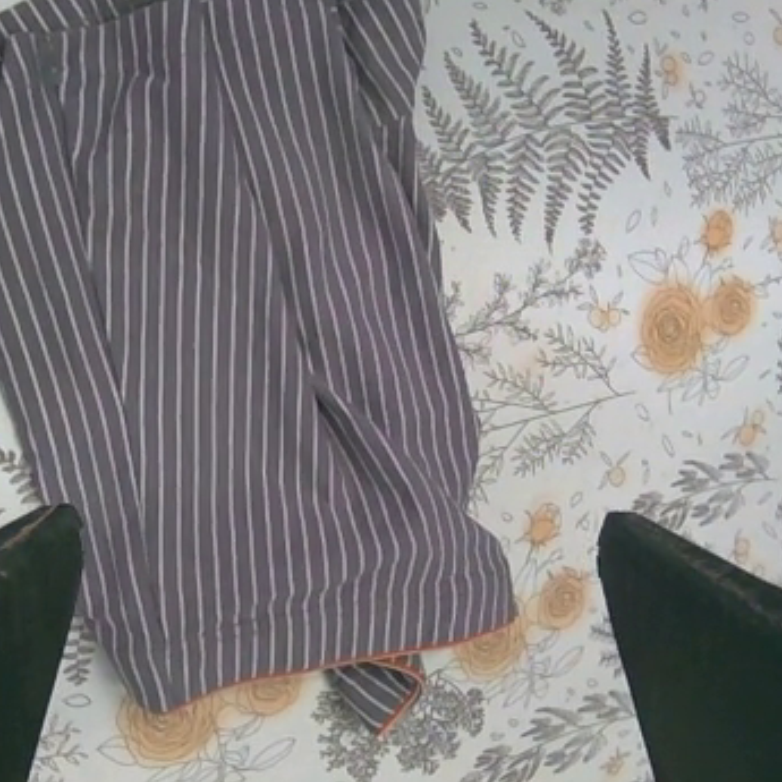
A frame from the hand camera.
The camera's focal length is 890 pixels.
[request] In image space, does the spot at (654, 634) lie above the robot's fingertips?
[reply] No.
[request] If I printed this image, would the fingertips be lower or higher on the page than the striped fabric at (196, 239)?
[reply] In the image, the fingertips appear lower than the striped fabric at (196, 239).
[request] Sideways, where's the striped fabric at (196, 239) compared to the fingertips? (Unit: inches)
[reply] That's 2.1 inches left.
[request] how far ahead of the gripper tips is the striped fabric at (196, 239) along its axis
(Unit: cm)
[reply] Roughly 16.7 centimetres ahead of the tips.
